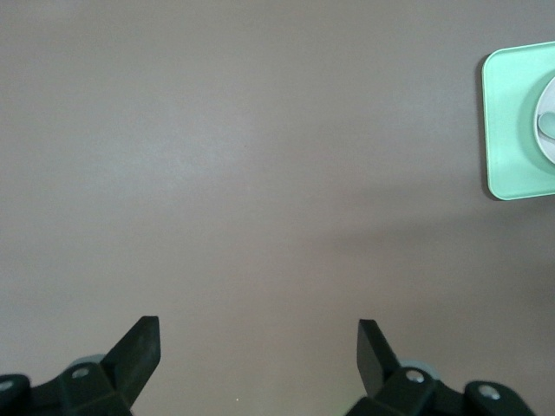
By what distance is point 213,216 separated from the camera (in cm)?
63.7

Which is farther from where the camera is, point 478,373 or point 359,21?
point 478,373

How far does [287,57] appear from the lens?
597mm

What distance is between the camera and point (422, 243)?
63.5 cm

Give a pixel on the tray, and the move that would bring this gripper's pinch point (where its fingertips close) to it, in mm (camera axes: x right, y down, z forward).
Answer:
(511, 130), offset (430, -210, 441)

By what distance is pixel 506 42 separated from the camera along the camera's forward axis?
23.12 inches

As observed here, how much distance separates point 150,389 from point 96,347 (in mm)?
140

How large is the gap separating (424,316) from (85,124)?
74.2cm

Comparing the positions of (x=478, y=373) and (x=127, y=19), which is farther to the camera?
(x=478, y=373)

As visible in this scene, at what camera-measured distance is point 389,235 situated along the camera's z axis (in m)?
0.63

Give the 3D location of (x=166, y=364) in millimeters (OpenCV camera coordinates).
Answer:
(-232, 310, 678)

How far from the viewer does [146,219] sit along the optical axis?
0.64 m

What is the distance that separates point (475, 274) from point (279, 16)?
0.60m

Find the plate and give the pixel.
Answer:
(550, 98)

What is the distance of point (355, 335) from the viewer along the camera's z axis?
2.167 feet

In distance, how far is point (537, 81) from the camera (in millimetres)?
594

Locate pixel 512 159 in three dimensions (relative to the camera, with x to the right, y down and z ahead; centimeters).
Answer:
(42.6, -9.5, 61.0)

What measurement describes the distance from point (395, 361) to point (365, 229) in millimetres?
532

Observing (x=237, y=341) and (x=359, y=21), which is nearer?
(x=359, y=21)
